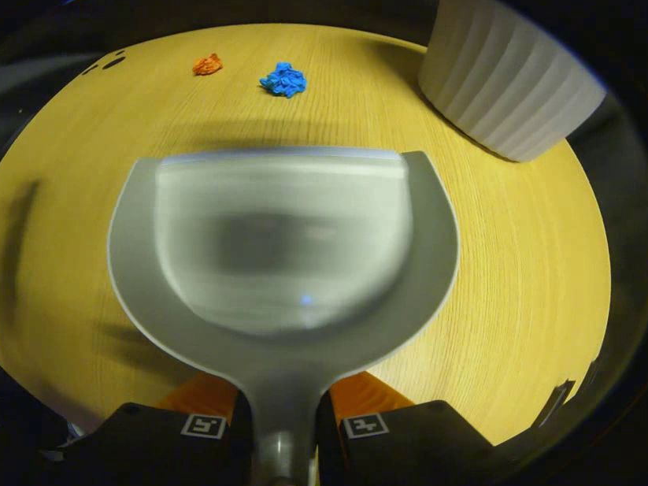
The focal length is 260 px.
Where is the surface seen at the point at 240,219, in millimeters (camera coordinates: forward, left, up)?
(153, 53, 17)

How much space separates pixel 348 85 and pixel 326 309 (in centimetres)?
25.2

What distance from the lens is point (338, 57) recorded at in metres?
0.25

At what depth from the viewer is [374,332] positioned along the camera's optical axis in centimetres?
12.9

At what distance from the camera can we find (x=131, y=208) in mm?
127

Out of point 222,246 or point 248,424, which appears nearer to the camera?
point 248,424

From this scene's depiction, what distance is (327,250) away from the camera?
0.508 ft

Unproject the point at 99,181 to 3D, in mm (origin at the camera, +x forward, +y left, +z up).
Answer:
(152, 198, 66)

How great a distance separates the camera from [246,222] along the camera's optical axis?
153 millimetres

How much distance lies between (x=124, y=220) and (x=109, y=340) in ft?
0.33

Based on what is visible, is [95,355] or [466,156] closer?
[95,355]

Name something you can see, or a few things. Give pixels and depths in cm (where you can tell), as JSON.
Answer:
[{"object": "garbage bin", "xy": [509, 89]}, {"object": "dustpan", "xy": [281, 254], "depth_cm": 15.1}]

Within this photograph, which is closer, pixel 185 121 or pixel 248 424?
pixel 248 424

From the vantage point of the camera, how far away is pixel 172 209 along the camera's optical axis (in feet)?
0.49

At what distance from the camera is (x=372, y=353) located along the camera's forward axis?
113 millimetres

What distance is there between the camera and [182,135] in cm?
17.7

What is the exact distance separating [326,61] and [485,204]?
0.26 metres

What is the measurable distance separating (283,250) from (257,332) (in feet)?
0.19
